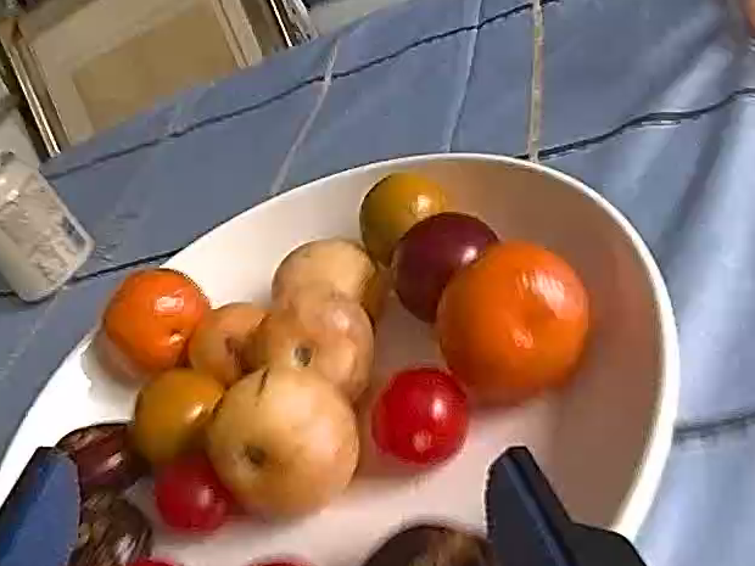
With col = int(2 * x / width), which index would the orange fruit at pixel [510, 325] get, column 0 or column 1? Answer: column 1
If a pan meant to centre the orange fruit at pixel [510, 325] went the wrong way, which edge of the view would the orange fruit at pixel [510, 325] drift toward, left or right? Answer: right
